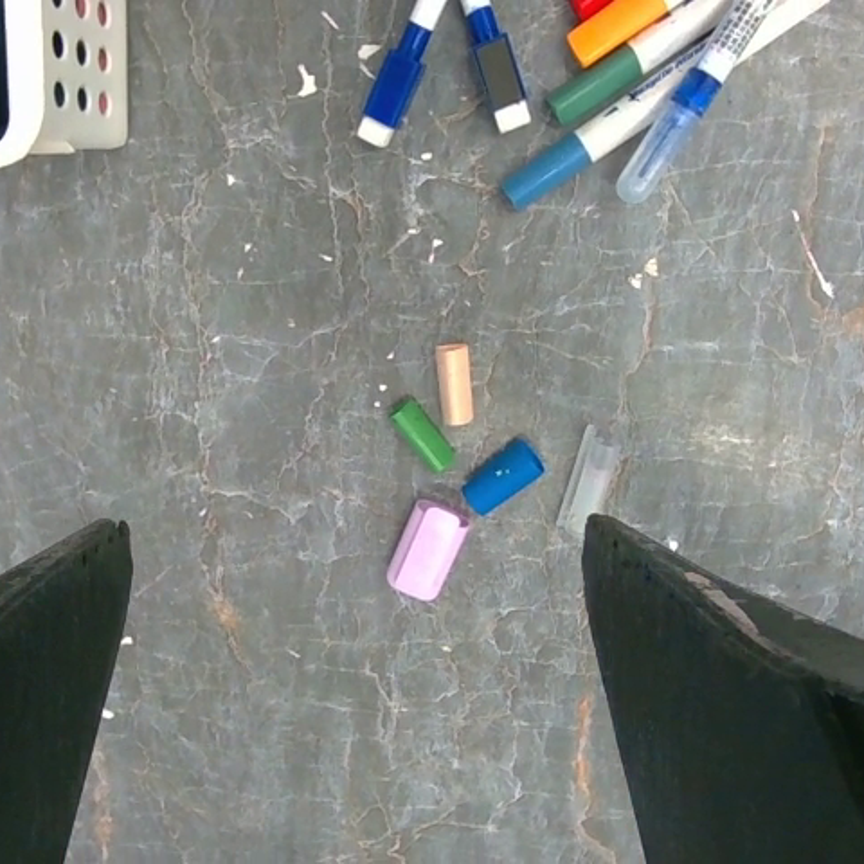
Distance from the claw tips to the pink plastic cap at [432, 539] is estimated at 16.8 cm.
